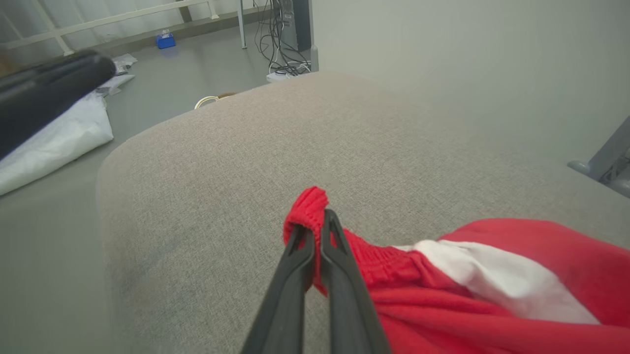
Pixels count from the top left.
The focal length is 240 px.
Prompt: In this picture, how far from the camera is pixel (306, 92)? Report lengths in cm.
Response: 42.1 cm.

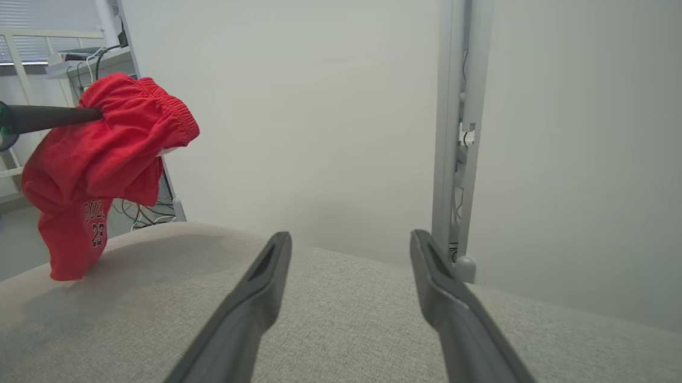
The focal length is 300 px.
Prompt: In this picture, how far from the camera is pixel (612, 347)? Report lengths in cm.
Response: 21.2 cm.

